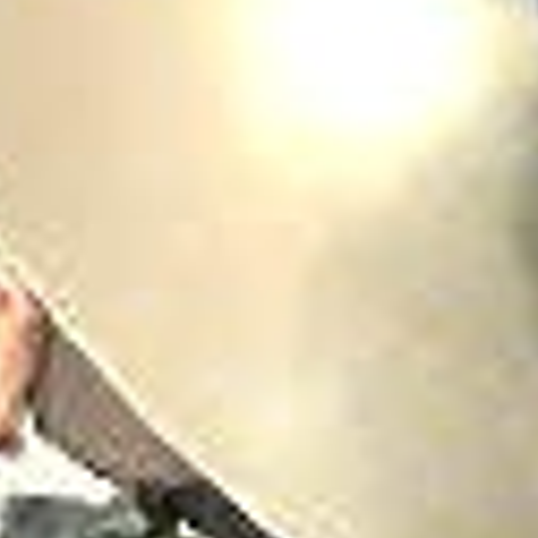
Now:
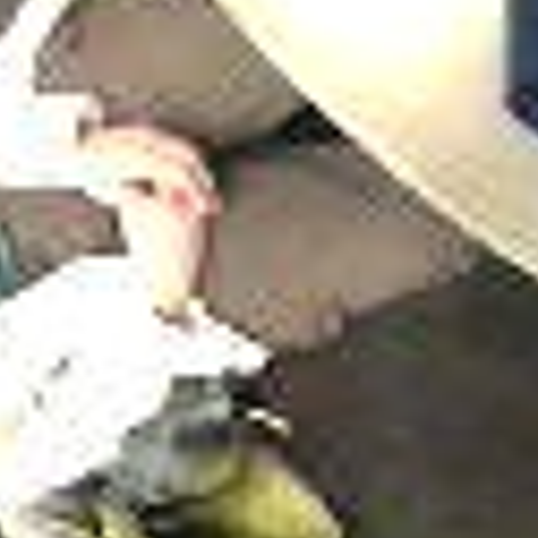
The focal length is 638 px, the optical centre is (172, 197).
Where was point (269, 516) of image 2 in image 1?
out of view
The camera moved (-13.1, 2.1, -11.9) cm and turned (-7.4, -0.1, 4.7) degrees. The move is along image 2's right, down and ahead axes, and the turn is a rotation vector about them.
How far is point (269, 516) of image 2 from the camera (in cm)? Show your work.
In image 1: out of view, so can't triangulate
Estimated depth ≈ 145.3 cm
